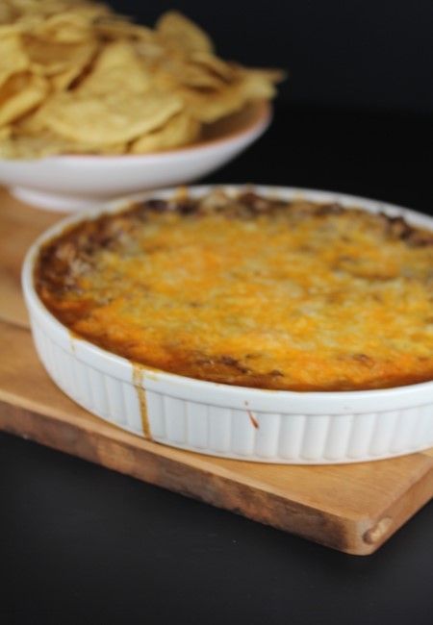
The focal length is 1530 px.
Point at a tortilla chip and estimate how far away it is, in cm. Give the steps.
Location: (109, 115)
Endpoints: (44, 120), (181, 108)
Span in the image = √((181 - 44)² + (120 - 108)²) = 138 px
Physical span ≈ 8.0 cm
Depth = focal length · physical span / span in the image = 1530 · 8.0 / 138 = 88.7 cm
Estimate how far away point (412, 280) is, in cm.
79.2
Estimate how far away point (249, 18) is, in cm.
123.0
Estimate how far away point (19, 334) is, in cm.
81.7
